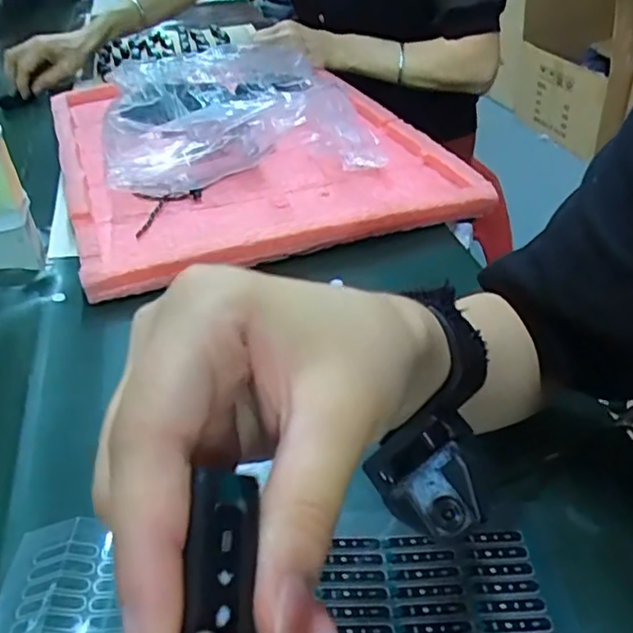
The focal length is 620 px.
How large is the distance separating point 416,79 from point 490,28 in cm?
11.9

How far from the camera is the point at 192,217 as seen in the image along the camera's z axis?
1.920ft

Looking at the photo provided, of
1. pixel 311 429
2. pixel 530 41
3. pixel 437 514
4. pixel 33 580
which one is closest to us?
pixel 311 429

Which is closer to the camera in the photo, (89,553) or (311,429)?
(311,429)

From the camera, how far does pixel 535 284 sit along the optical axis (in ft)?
1.06

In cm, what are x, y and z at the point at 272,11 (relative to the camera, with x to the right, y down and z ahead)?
(-13.0, -90.4, 182.3)

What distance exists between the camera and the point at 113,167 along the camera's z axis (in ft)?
2.05

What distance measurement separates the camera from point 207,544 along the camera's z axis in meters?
0.11

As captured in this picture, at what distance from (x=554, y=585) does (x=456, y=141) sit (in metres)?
0.92

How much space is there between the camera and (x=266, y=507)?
12.2 centimetres

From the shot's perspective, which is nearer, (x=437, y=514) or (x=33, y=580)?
(x=437, y=514)

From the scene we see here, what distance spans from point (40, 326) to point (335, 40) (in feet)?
2.11

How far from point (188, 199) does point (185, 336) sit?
499mm

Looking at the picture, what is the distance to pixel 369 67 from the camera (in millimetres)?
919

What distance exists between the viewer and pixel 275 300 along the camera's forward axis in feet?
0.47

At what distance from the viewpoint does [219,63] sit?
75.2cm

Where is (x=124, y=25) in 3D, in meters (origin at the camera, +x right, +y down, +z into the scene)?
(-0.330, -0.500, 1.057)

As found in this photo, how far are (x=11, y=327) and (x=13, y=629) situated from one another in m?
0.25

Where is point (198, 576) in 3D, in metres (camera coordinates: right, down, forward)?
(-0.021, 0.046, 0.110)

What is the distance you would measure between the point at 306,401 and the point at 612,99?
7.885 feet

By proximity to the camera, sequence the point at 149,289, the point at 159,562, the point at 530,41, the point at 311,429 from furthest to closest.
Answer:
the point at 530,41, the point at 149,289, the point at 311,429, the point at 159,562

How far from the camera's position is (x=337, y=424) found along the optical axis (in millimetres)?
132

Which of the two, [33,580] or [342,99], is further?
[342,99]
